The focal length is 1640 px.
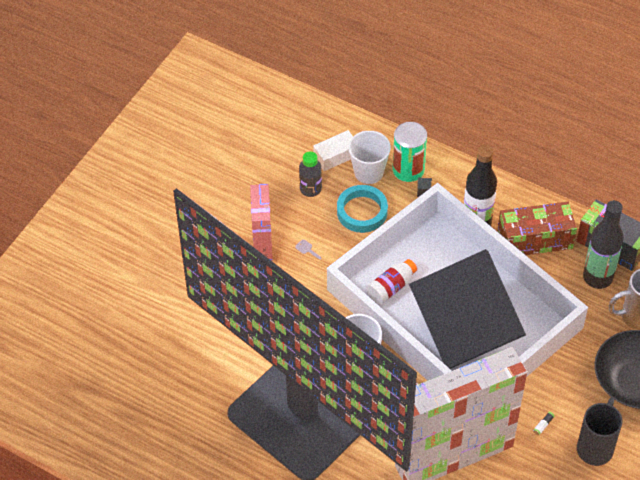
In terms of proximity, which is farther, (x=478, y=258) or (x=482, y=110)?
(x=482, y=110)

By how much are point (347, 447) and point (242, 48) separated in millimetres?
1672

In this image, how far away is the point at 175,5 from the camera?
4485 millimetres

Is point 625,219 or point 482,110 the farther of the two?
point 482,110

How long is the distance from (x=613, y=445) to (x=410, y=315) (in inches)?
18.70

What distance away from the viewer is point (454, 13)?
4.460 m

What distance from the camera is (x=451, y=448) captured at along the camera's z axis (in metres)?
2.895

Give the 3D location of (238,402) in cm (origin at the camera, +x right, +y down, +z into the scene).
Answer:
(-15.2, 30.2, 305.3)

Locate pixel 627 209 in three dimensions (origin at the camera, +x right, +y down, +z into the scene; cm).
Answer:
(76.4, -7.6, 407.9)

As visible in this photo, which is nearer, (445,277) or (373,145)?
(445,277)

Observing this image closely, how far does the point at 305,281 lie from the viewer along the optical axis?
3.218 meters

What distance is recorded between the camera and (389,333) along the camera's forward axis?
10.158ft

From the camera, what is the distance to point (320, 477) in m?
2.974

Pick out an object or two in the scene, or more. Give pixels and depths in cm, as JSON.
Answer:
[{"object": "can", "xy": [409, 151], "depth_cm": 326.7}, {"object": "box", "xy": [261, 219], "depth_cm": 309.2}]

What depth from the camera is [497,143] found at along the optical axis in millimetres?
4201

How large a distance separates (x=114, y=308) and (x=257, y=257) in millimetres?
593

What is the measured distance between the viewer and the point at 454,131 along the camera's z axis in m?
4.225

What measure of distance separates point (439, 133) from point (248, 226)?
3.477 feet
